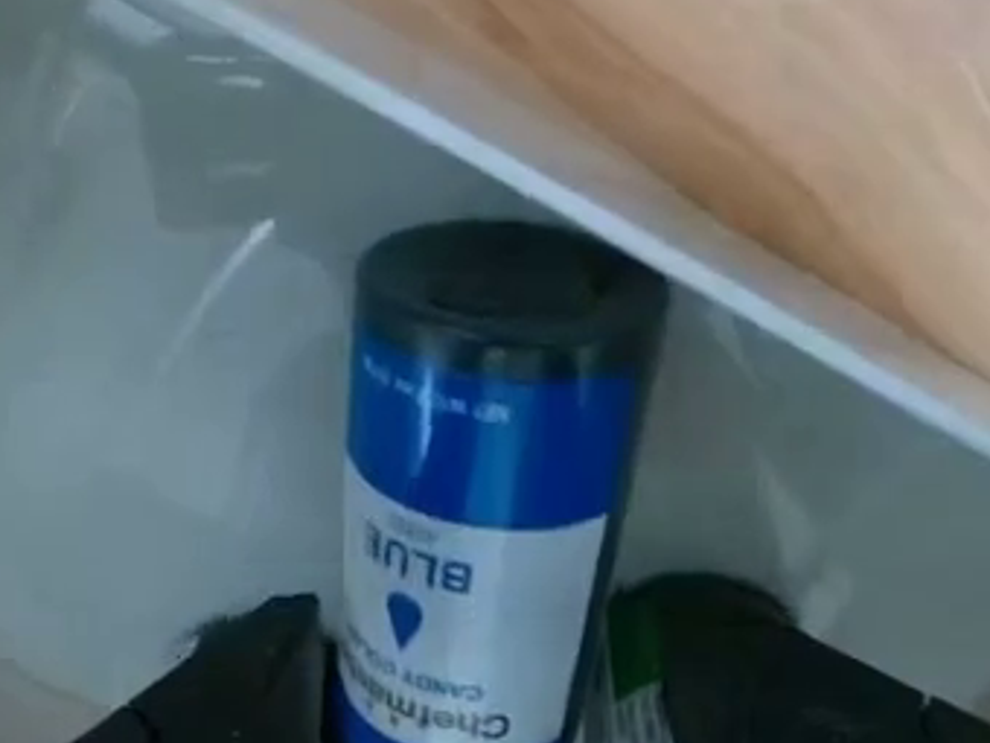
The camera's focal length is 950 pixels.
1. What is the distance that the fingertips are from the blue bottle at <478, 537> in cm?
~2.3 cm.
